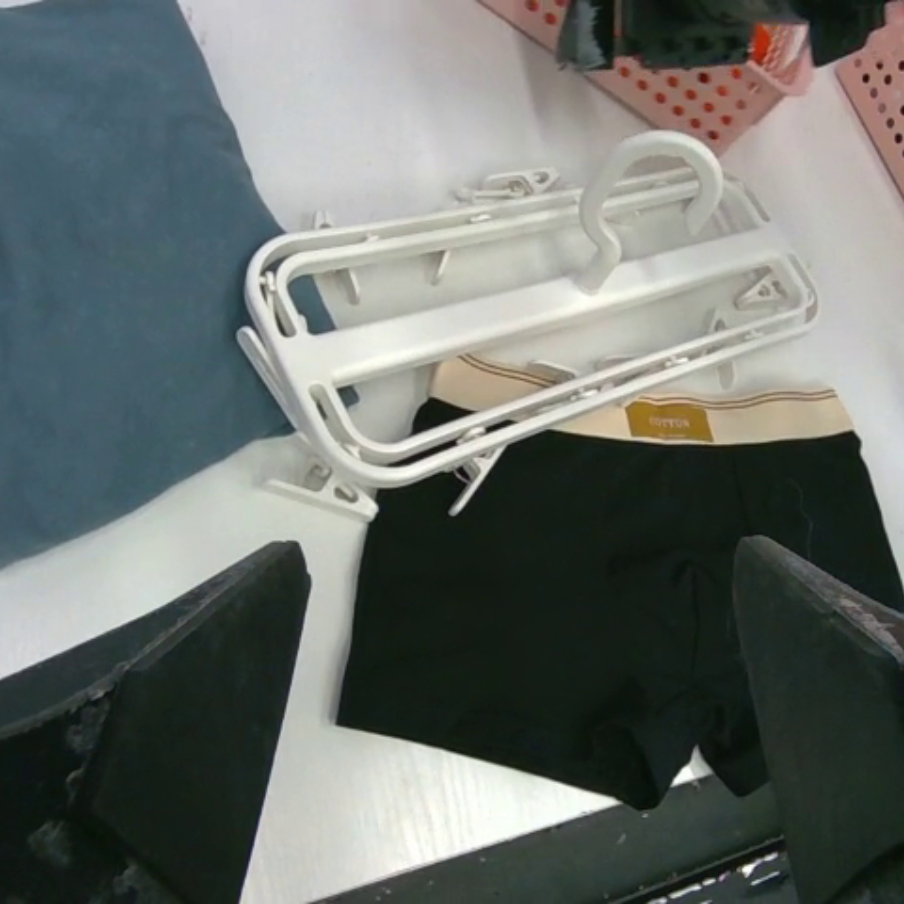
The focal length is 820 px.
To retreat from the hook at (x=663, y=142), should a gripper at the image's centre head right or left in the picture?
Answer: left
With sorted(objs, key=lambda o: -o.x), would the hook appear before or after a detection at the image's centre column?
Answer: before
